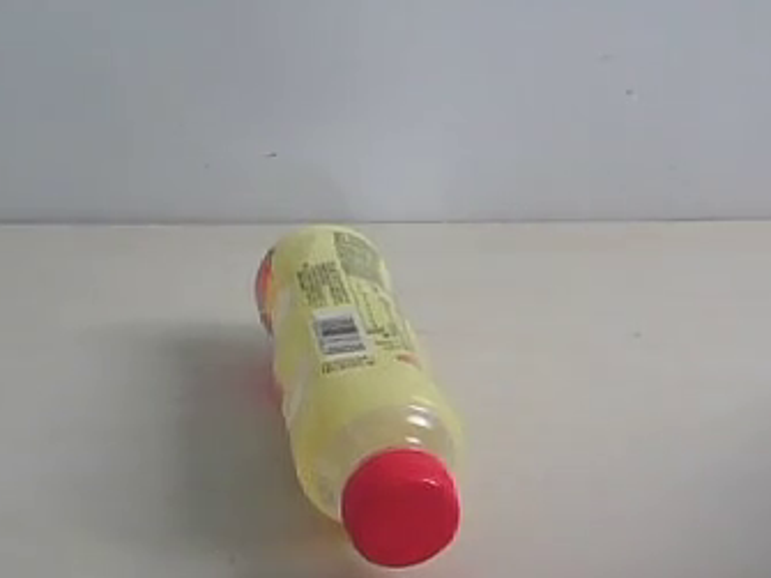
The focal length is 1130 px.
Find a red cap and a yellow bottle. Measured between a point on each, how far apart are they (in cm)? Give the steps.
Red cap: at (403, 507), depth: about 37.4 cm
Yellow bottle: at (341, 360), depth: about 42.2 cm
Gap across the image: about 5.6 cm
Depth gap = 42.2 - 37.4 = 4.8 cm
Total distance = sqrt(gap across the image^2 + depth gap^2) = sqrt(5.6^2 + 4.8^2) = 7.4 cm
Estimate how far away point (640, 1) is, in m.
0.606
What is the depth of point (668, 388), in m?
0.530
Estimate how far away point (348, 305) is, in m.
0.460
